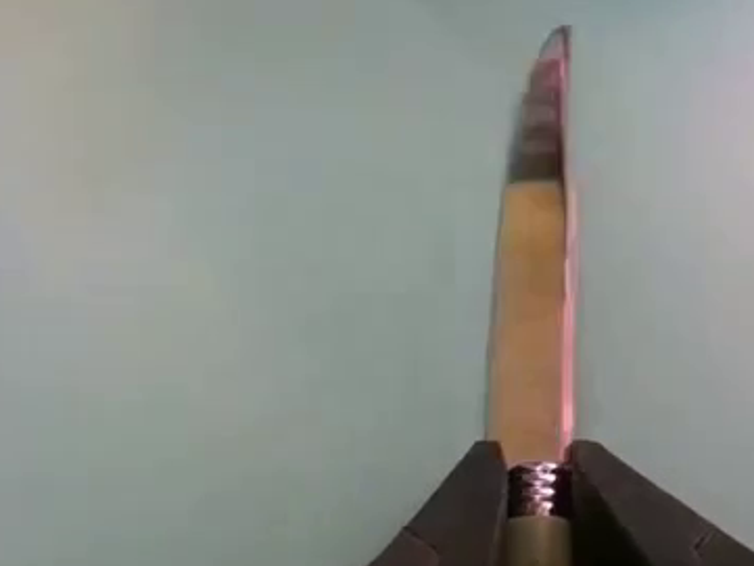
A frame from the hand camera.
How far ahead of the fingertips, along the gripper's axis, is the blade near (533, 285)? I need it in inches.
roughly 1.2 inches

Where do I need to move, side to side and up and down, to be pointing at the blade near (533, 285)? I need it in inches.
0.0 inches to the left / 1.0 inches up

